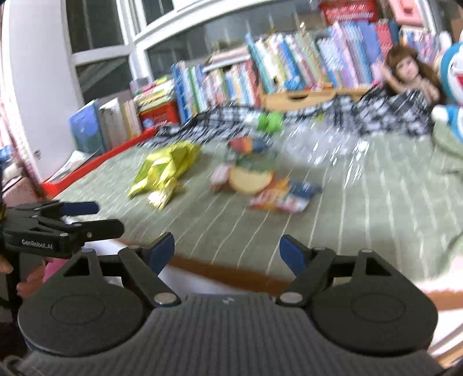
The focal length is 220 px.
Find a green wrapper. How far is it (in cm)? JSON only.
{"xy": [270, 120], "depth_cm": 38.2}
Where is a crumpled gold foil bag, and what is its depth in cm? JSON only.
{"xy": [165, 170], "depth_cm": 38.0}
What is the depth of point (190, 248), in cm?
22.8
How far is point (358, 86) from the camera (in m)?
0.547
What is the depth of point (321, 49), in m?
0.543
